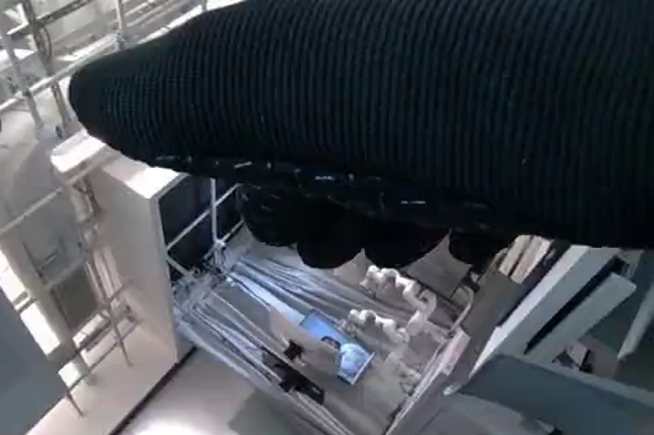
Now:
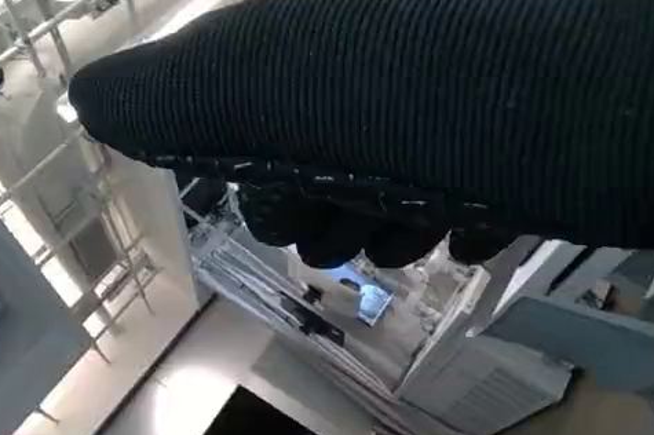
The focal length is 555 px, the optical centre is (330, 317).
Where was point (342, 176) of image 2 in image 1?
on the gripper
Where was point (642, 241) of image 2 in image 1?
on the gripper
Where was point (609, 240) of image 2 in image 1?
on the gripper
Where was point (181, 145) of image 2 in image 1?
on the gripper
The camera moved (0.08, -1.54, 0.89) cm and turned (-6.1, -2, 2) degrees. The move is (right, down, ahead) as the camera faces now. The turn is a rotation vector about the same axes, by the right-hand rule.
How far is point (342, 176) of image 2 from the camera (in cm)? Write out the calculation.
In image 1: it moves with the camera, so can't triangulate
Depth: about 7.7 cm
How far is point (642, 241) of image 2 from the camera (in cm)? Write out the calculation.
In image 1: it moves with the camera, so can't triangulate
Depth: about 6.6 cm
